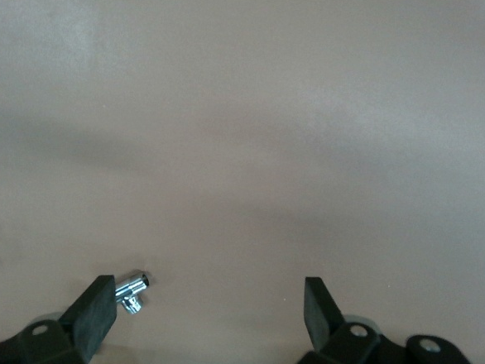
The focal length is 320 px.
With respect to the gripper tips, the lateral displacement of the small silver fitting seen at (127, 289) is four inches left.
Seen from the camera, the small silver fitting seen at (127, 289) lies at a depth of fourteen inches.
